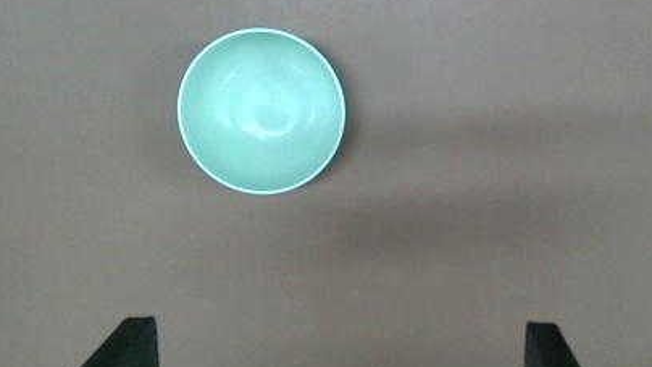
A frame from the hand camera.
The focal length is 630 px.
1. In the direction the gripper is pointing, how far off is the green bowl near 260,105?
About 392 mm.
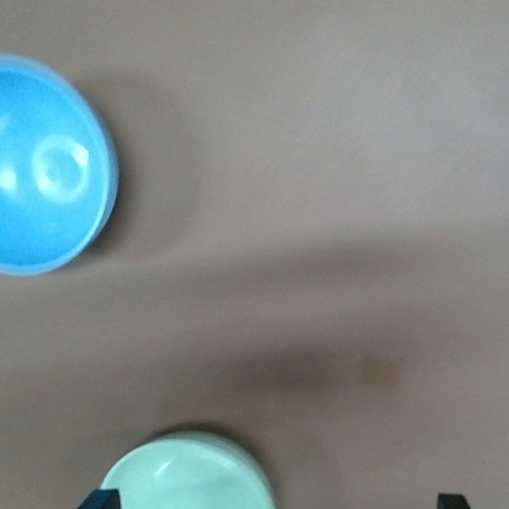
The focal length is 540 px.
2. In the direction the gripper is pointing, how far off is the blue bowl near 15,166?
About 238 mm.
